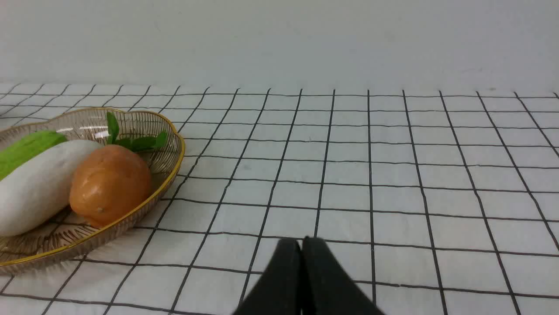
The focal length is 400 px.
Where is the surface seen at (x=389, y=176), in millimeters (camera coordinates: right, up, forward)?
(106, -12, 415)

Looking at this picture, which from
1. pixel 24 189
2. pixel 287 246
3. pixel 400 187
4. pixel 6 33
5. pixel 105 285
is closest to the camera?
pixel 287 246

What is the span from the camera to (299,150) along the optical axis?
1.518ft

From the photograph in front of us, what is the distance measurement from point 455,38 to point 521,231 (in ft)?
0.926

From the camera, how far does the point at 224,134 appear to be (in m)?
0.502

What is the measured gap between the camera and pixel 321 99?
0.568 m

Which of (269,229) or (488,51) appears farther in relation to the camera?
(488,51)

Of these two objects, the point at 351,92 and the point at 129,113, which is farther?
the point at 351,92

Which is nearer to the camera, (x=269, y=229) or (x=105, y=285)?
(x=105, y=285)

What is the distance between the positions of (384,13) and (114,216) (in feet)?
1.311

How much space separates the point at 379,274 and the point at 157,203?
222mm

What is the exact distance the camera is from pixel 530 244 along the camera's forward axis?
13.03 inches

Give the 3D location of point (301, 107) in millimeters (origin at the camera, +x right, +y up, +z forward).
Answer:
(18, 80, 550)

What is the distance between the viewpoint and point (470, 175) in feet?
1.344

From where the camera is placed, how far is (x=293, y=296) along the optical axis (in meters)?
0.082

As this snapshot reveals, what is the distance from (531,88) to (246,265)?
46.9cm

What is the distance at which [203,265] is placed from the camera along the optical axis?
0.328 m

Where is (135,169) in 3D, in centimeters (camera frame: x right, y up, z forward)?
(-13.7, -0.5, 35.9)

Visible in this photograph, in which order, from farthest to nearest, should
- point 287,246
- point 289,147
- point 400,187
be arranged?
point 289,147
point 400,187
point 287,246

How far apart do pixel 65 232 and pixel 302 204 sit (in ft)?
0.719

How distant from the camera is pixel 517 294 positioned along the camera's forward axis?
0.293 m

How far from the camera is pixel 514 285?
0.300m

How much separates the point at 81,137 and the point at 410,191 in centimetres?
38.1
